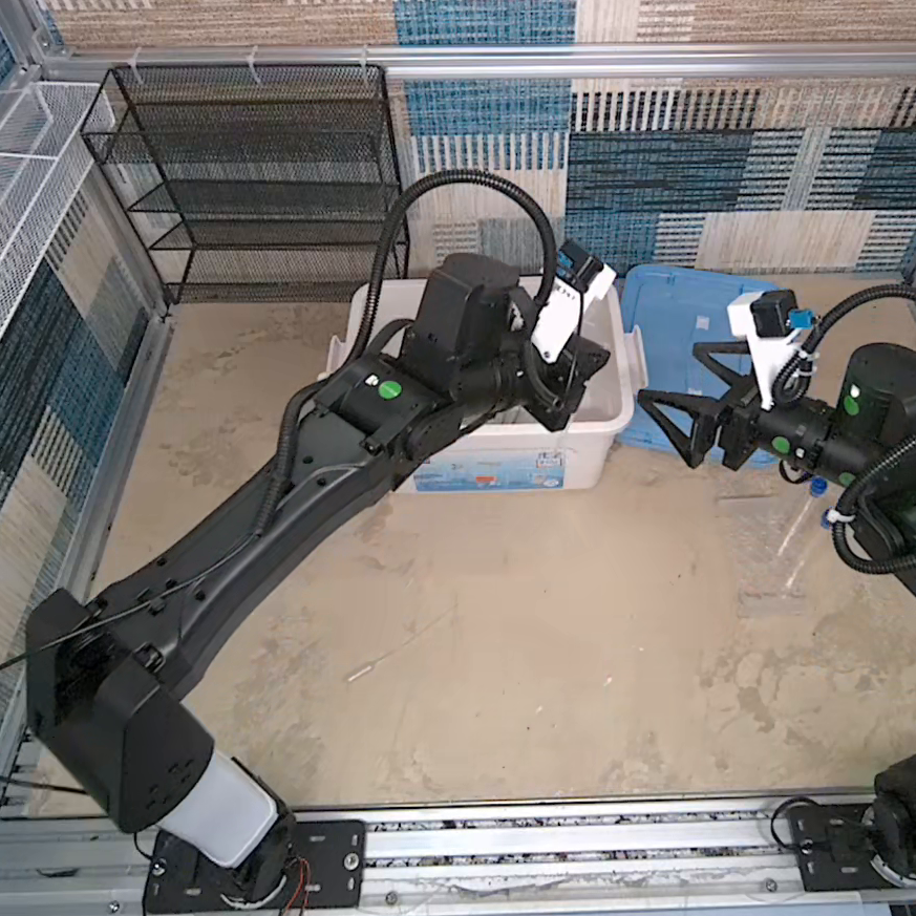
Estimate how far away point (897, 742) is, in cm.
81.3
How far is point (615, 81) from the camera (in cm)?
103.1
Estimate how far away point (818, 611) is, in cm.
90.0
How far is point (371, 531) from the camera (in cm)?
97.4
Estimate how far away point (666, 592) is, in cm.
91.7
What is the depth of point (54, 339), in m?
0.989
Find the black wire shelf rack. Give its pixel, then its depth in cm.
(231, 177), 111.7 cm
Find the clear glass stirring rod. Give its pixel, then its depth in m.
(367, 668), 0.861 m
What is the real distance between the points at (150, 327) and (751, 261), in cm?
96.0
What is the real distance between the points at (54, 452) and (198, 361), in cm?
22.6
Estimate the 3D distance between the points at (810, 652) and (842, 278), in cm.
64.5
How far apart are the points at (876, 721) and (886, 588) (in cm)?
15.5
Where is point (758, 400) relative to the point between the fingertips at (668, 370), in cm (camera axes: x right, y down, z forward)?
5.6, 2.3, -8.6
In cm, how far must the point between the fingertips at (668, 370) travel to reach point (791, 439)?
13.4
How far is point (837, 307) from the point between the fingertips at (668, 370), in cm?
16.9
